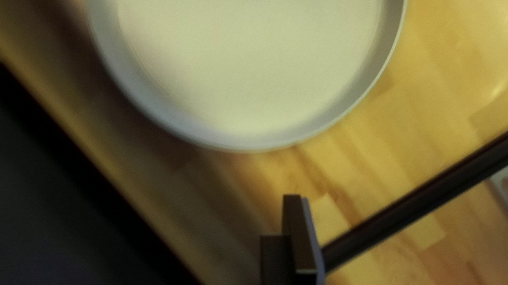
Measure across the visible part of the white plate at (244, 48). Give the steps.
Physical span: about 21.4 cm
Edges: (102, 57), (388, 57)
Span in pixels = 388 - 102 = 286 px
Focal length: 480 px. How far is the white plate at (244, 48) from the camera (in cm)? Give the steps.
Distance = focal length * physical span / span in pixels = 480 * 21.4 / 286 = 35.9 cm
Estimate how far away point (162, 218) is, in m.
0.417
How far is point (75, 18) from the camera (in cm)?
36.6
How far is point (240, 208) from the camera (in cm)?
41.5
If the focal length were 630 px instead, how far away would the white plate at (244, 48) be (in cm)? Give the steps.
Distance = focal length * physical span / span in pixels = 630 * 21.4 / 286 = 47.1 cm
